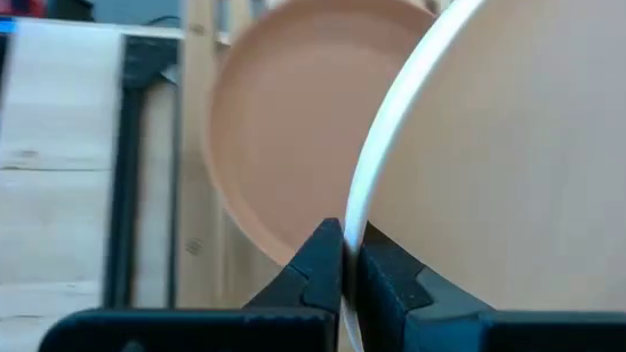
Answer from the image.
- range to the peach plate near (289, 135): 0.216 m.
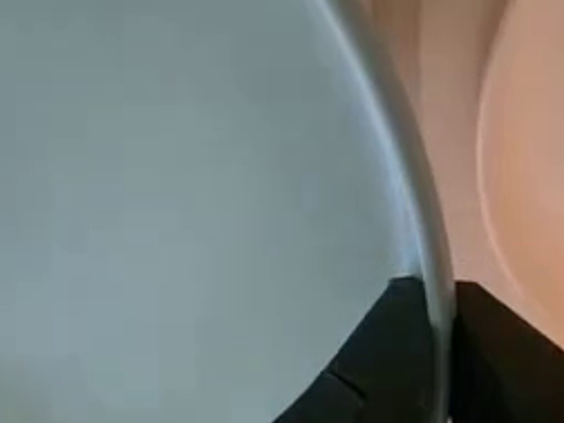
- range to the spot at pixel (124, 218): 0.131 m.
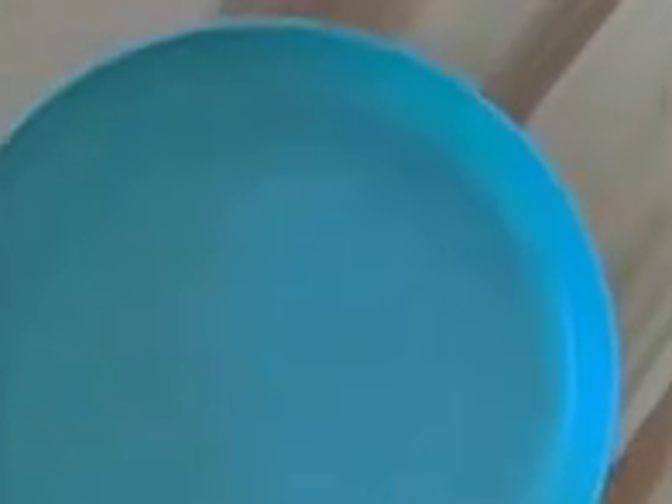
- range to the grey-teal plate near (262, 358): 0.309 m.
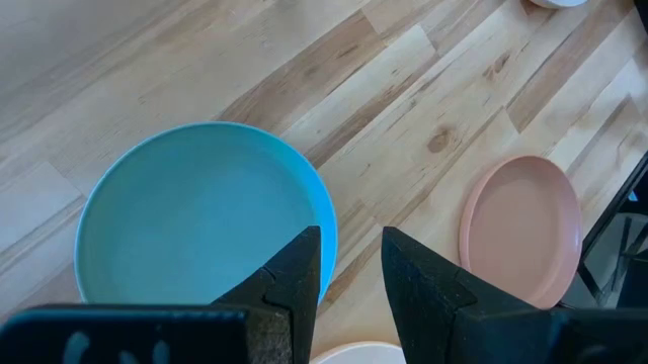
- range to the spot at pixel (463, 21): 0.354 m.
